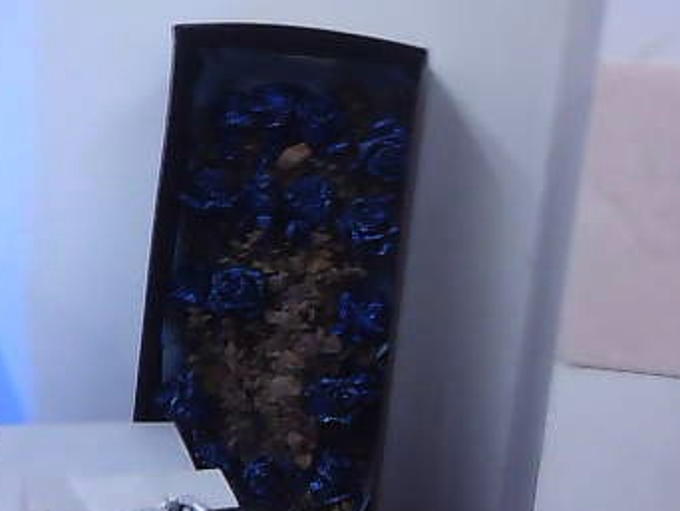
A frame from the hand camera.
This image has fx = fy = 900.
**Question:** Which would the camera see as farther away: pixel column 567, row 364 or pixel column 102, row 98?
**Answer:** pixel column 102, row 98

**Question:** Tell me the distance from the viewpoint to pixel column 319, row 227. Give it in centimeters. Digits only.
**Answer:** 77.8

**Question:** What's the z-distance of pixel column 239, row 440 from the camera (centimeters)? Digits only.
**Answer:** 76.8

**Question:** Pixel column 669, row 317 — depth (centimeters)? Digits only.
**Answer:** 65.1

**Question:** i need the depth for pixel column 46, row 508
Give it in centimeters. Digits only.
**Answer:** 60.0

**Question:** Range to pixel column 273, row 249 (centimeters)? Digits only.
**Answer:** 78.3

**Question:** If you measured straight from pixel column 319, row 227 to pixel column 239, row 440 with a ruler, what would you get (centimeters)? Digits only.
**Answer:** 19.0

